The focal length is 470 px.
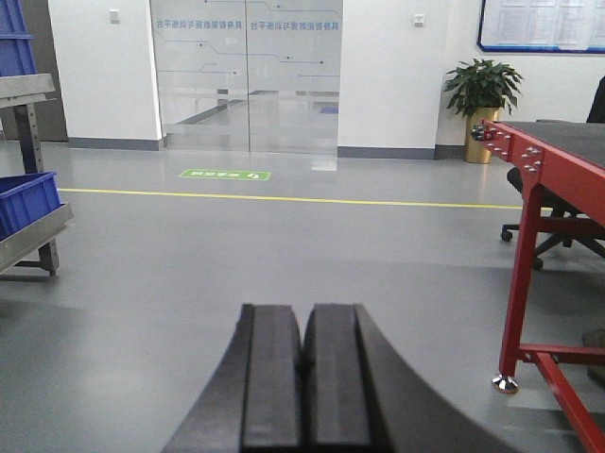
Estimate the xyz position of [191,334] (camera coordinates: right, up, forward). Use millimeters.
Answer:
(-416, -459, 1739)

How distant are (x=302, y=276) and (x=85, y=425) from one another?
1.099 metres

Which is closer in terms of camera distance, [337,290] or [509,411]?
[509,411]

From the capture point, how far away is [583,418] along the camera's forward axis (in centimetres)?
116.2

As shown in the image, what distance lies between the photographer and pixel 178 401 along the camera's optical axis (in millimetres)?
1418

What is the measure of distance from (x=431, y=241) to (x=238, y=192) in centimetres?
147.8

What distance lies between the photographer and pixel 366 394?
0.082 meters

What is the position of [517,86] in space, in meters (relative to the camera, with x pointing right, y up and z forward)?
(2.022, 1.188, 4.441)

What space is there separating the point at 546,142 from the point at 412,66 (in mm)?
3218

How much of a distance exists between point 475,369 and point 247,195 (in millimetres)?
2113

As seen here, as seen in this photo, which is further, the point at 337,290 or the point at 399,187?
the point at 399,187

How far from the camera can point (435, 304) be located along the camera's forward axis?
196.7 cm

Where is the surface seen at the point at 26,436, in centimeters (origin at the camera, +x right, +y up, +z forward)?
(-75.9, -61.9, 128.5)

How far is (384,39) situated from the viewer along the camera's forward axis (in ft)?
13.934

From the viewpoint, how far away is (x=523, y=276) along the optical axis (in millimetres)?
1395

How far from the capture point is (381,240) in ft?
8.549

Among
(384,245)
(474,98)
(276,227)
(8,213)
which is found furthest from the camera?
(474,98)

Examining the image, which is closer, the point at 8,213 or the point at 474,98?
the point at 8,213

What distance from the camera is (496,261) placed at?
7.756 feet

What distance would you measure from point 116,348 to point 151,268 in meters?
0.622

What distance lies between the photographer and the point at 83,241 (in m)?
2.546

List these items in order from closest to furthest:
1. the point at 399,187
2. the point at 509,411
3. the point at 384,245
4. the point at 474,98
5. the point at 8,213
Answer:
the point at 509,411 → the point at 8,213 → the point at 384,245 → the point at 399,187 → the point at 474,98

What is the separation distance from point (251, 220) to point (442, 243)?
112.8 cm
